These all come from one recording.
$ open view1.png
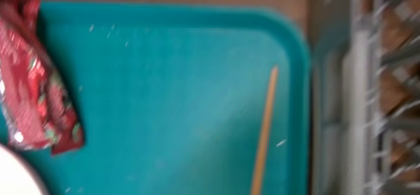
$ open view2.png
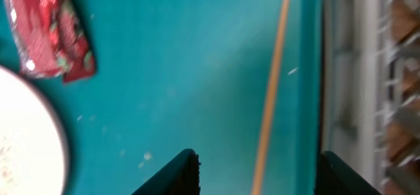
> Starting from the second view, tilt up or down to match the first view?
up
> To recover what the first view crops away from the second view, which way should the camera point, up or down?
down
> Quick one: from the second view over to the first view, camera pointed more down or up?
up
